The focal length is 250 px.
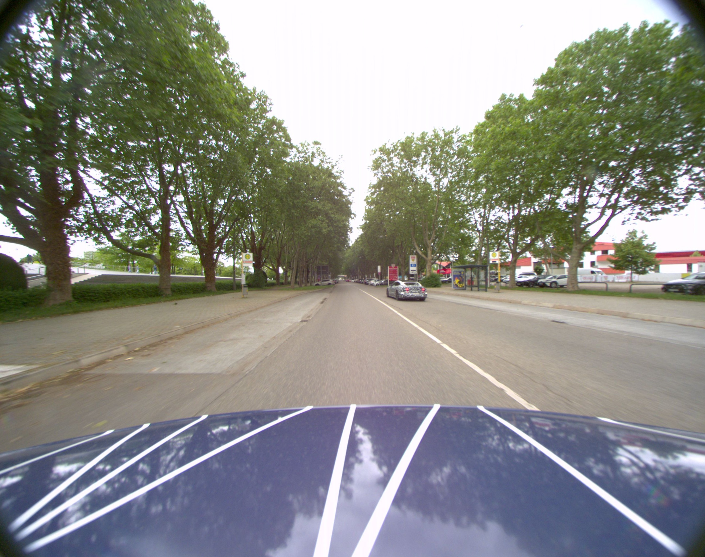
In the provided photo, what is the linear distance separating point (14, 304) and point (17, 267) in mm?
1576

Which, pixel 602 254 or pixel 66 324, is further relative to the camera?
pixel 602 254

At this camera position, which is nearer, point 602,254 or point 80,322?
point 80,322

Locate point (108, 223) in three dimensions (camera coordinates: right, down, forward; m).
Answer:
(-18.00, -4.22, 18.12)

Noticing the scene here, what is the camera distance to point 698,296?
13.5m

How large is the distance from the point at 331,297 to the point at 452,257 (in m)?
32.0

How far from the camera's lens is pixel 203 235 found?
25438mm

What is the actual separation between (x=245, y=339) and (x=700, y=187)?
104ft

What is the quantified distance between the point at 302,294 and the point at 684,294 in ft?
91.3

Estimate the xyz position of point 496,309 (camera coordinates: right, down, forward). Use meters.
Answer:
(7.10, 1.40, 12.30)

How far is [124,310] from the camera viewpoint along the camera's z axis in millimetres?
13095

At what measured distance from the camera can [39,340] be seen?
21.3 ft

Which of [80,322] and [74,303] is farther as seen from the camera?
[74,303]

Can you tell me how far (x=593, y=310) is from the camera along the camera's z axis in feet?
34.1

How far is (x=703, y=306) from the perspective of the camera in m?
10.1

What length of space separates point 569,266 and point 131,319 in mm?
28870

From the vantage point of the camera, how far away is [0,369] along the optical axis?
4.41 m

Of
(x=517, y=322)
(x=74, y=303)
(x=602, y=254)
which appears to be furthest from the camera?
(x=602, y=254)

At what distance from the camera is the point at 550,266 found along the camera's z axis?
5538 cm

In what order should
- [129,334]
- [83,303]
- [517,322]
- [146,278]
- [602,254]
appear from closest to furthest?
[129,334], [517,322], [83,303], [146,278], [602,254]

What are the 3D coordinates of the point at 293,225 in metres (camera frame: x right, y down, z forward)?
(-8.01, -7.47, 32.87)

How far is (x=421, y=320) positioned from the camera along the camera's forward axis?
886cm

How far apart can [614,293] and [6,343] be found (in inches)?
1167
